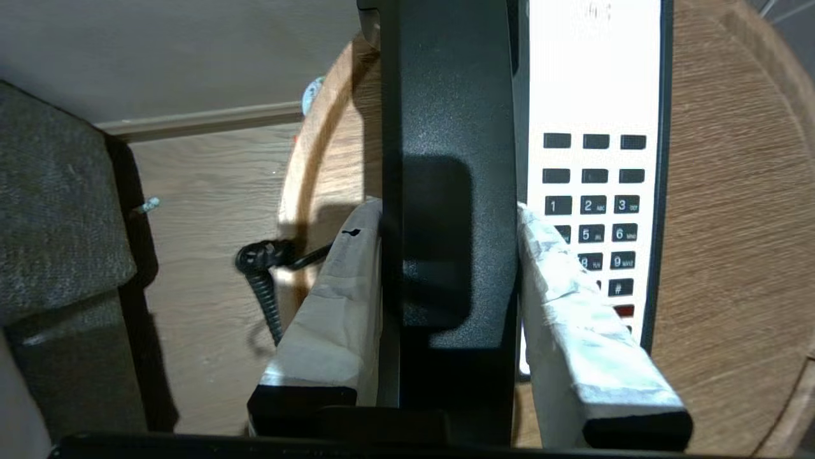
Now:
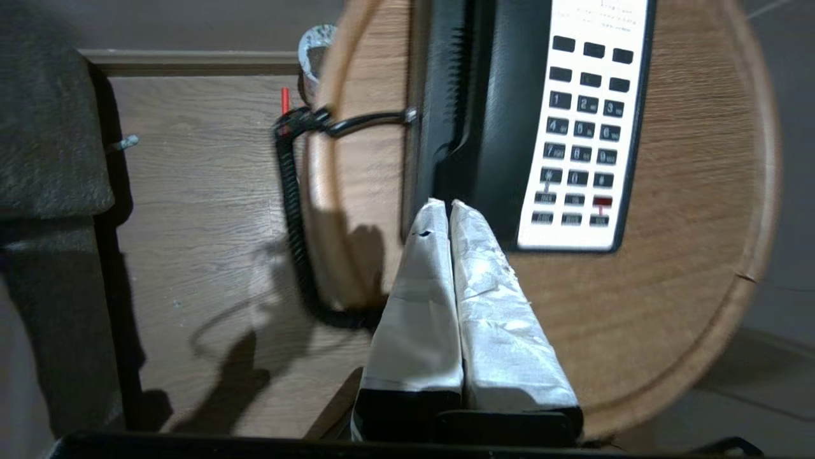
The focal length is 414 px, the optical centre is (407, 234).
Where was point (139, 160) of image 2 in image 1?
[161, 221]
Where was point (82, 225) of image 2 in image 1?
[105, 298]
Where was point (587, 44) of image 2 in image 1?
[586, 136]
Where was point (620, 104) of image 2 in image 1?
[634, 198]
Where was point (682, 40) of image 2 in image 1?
[713, 89]
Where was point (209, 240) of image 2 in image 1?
[233, 294]
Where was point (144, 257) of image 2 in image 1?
[172, 316]
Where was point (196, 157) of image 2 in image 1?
[215, 212]
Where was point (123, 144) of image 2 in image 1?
[145, 207]
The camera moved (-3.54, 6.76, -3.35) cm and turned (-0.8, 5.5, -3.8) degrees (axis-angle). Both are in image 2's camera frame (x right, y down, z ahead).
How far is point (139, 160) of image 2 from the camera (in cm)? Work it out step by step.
In image 1: (161, 221)
Lens distortion: small
Without the rotation = (161, 221) rotated by (0.8, -5.5, 3.8) degrees = (105, 195)
Parallax in y = 195 - 160 = 35 px
Pixels from centre = 195 - 234 = -39 px
Depth = (focal length * move down - pixels from centre * move ahead) / parallax = (414 * 6.76 - (-39) * (-3.35)) / 35 = (2798.64 - 130.65) / 35 = 2667.99 / 35 = 76.2 cm
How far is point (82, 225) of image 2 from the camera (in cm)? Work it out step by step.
In image 1: (105, 298)
Lens distortion: small
Without the rotation = (105, 298) rotated by (0.8, -5.5, 3.8) degrees = (36, 274)
Parallax in y = 274 - 225 = 49 px
Pixels from centre = 274 - 234 = 40 px
Depth = (focal length * move down - pixels from centre * move ahead) / parallax = (414 * 6.76 - 40 * (-3.35)) / 49 = (2798.64 - (-134)) / 49 = 2932.64 / 49 = 59.8 cm
